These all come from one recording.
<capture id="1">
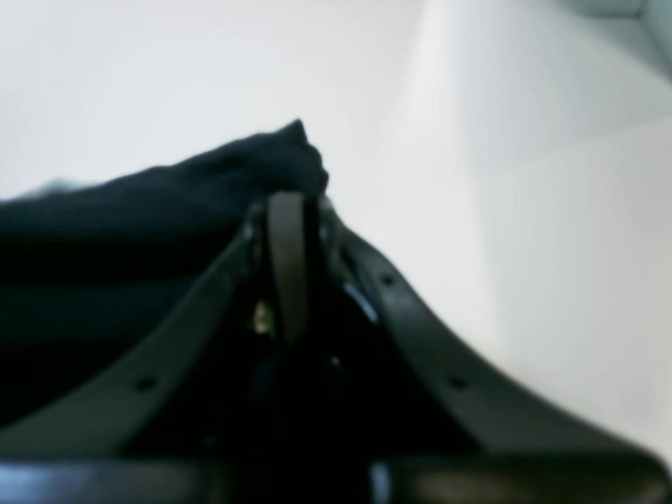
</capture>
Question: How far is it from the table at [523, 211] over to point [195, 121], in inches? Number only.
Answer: 9.0

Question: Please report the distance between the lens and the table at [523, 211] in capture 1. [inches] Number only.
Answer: 9.1

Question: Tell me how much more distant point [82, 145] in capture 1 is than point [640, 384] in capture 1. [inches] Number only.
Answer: 3.2

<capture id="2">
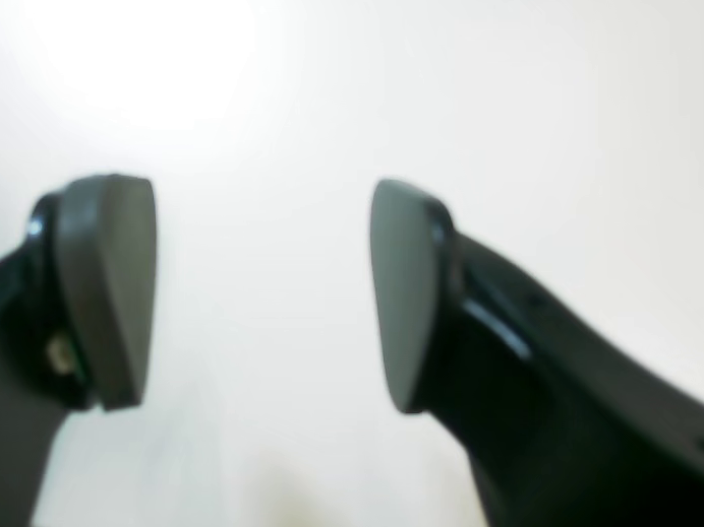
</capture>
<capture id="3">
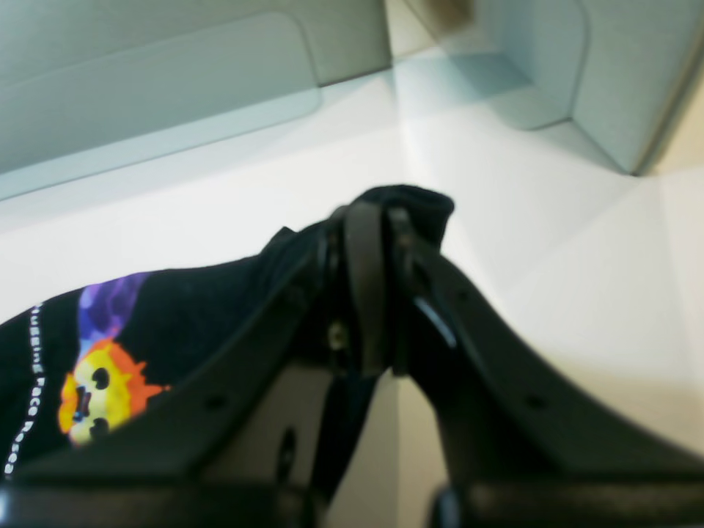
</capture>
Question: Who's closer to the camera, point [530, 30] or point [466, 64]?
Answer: point [530, 30]

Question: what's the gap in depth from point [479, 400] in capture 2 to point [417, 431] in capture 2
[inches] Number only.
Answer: 3.9

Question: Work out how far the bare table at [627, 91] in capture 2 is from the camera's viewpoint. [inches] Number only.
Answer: 8.1

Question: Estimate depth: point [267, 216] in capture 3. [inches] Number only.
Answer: 16.2

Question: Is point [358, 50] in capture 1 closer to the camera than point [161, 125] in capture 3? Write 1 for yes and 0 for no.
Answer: 1

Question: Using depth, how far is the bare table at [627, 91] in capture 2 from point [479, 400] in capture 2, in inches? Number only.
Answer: 6.4

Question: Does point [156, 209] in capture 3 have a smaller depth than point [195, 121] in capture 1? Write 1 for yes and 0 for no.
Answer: 0

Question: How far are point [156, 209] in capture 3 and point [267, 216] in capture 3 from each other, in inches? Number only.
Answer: 5.2

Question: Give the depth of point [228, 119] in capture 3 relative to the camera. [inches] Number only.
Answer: 20.9

